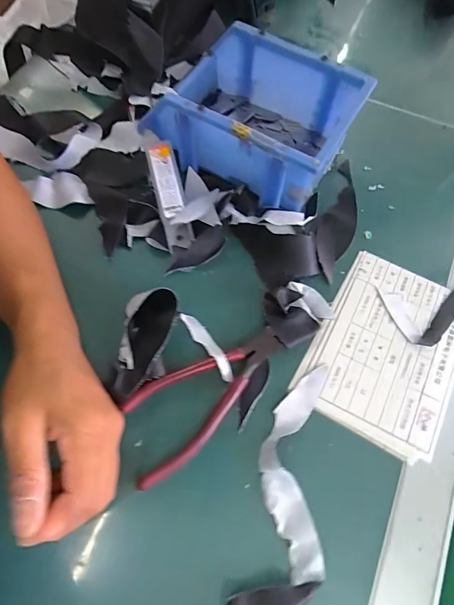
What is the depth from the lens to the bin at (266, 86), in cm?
34.4
